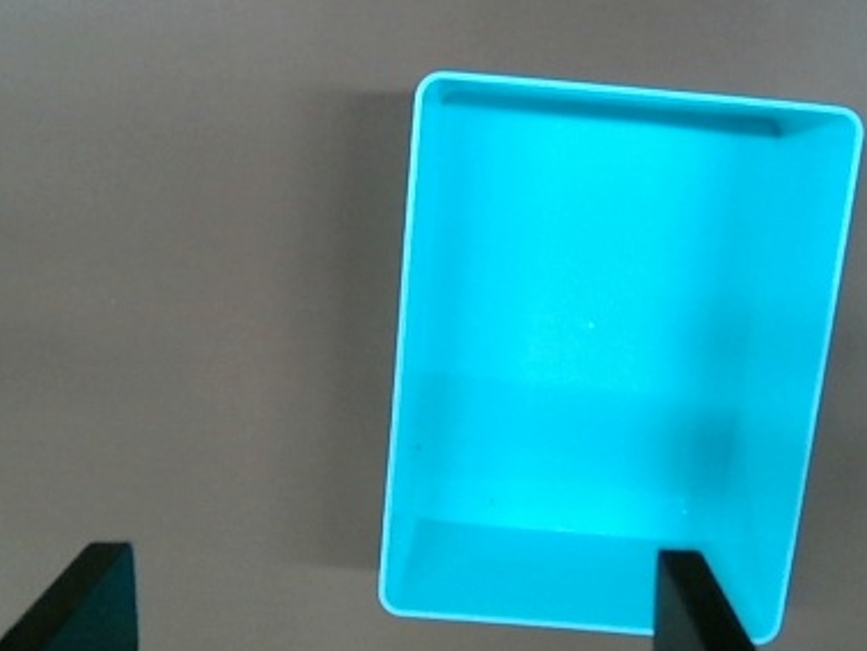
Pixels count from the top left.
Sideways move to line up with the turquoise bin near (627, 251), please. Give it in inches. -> 4.9 in to the right
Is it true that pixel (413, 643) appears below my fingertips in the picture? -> yes
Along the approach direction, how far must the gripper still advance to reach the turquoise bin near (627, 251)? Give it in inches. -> 16.8 in
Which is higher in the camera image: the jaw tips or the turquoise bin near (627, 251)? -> the turquoise bin near (627, 251)
